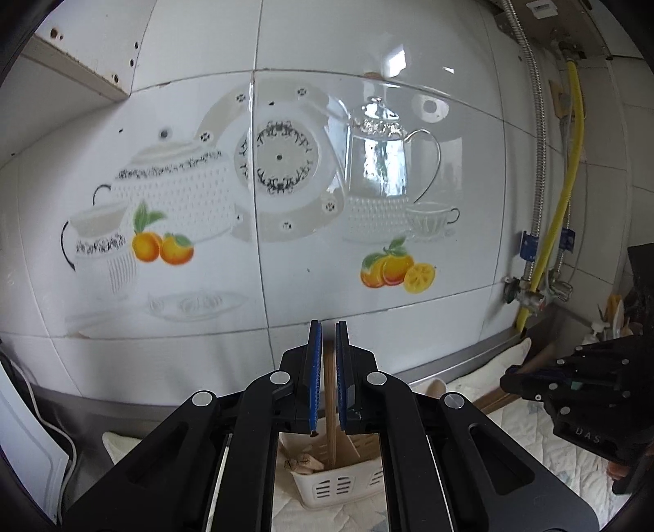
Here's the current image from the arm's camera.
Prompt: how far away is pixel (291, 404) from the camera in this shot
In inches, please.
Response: About 2.8 in

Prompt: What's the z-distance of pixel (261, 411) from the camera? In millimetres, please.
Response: About 61 mm

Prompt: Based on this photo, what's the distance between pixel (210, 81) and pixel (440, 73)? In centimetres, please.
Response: About 25.1 cm

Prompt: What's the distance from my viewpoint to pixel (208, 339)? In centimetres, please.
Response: About 23.2 cm

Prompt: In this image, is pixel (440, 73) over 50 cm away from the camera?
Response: No

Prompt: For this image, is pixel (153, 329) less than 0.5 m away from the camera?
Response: Yes

